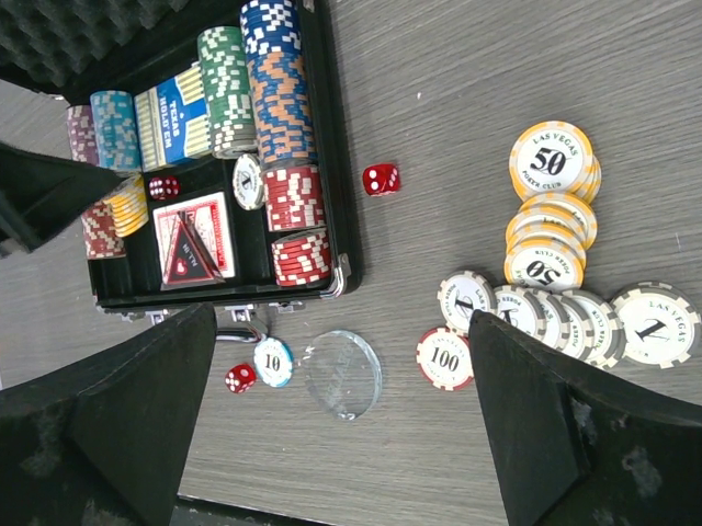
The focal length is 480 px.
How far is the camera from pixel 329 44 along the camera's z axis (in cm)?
31.7

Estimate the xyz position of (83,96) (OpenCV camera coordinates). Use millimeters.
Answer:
(-242, -150, 424)

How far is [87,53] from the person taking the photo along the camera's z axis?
39.8 cm

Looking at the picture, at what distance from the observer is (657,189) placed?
23.0 centimetres

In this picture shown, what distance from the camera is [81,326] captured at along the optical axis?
548mm

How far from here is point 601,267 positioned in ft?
0.809

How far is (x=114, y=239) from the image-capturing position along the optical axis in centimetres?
43.0

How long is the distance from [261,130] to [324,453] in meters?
0.241

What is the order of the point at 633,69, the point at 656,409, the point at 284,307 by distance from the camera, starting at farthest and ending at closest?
the point at 284,307 → the point at 633,69 → the point at 656,409

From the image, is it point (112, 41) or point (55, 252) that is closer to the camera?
point (112, 41)

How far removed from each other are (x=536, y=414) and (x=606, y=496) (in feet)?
0.083

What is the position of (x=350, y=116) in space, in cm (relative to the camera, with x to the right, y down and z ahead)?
(-0.1, -9.9, 32.1)

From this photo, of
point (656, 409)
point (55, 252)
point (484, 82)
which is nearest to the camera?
point (656, 409)

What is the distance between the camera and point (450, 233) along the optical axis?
0.952ft

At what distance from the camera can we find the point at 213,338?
15.3cm

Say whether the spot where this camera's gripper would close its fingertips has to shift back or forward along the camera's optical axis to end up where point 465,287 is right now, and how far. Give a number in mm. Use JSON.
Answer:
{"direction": "forward", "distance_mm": 130}

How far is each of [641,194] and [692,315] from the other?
62mm

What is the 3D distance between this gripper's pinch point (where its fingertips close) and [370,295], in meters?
0.178

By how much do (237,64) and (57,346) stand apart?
46.2cm

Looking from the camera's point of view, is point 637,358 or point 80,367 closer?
point 80,367

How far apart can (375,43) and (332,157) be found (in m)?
0.079

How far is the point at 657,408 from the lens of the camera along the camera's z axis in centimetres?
7.1

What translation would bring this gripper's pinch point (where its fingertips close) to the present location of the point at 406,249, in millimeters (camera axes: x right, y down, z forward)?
(40, -26, 158)

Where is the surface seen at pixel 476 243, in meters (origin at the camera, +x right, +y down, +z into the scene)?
(0.074, -0.011, 0.282)

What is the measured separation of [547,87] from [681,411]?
0.735 feet

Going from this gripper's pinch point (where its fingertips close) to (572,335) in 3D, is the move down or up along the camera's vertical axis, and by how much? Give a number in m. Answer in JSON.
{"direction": "down", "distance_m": 0.020}

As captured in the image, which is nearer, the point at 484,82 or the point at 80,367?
the point at 80,367
